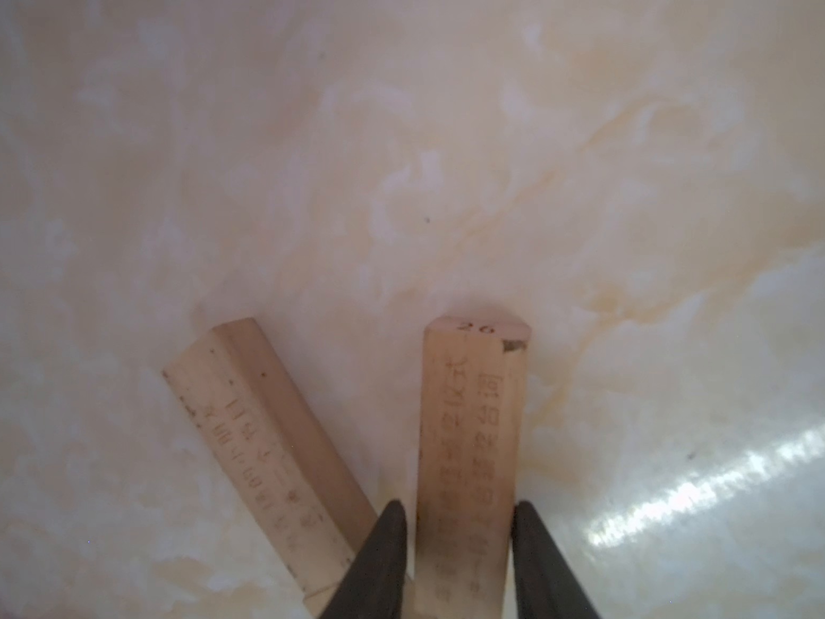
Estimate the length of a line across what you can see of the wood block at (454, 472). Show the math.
Real size ≈ 2.3 cm
Endpoints: (419, 470), (515, 477)
Size in the image = √((515 - 419)² + (477 - 470)²) = 96 px
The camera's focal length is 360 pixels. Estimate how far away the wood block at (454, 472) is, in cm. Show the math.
Distance = focal length × real size / size in the image = 360 × 2.3 / 96 = 8.6 cm
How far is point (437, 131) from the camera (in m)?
0.085
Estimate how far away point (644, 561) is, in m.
0.094
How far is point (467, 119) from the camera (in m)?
0.083
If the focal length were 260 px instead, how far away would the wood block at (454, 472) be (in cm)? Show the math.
Distance = focal length × real size / size in the image = 260 × 2.3 / 96 = 6.2 cm
